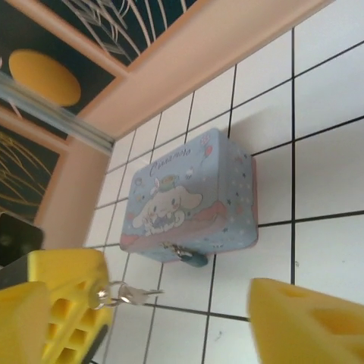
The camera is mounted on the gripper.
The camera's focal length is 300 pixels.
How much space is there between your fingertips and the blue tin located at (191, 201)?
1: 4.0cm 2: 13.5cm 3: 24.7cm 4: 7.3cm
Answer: 3
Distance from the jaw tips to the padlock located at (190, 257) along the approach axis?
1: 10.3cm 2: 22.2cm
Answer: 2
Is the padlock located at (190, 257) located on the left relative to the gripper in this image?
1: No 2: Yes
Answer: 1
